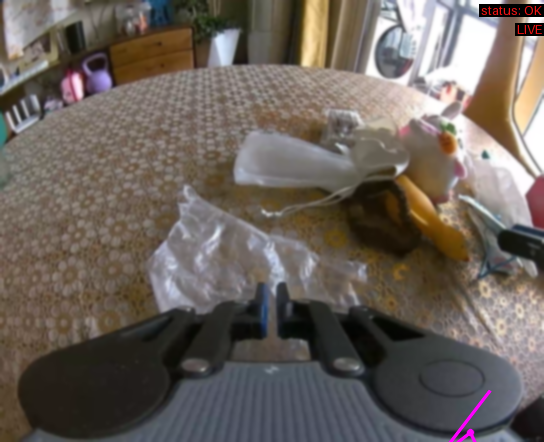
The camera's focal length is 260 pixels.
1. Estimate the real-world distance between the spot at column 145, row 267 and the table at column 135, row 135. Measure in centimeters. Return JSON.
{"estimate_cm": 21.7}
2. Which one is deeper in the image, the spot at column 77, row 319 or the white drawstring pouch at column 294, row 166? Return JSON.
{"estimate": "white drawstring pouch at column 294, row 166"}
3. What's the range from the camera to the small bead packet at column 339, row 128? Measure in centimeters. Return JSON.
{"estimate_cm": 30.9}
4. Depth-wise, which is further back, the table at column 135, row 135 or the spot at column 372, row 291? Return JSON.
{"estimate": "table at column 135, row 135"}
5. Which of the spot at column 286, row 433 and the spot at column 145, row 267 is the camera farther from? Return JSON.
{"estimate": "spot at column 145, row 267"}
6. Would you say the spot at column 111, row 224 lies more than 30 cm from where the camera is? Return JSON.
{"estimate": false}
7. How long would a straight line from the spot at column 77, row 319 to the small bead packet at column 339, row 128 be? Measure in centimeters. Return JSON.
{"estimate_cm": 34.8}
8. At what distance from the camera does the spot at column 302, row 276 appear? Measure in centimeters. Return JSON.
{"estimate_cm": 19.3}
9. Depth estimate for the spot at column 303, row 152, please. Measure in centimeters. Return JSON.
{"estimate_cm": 25.1}
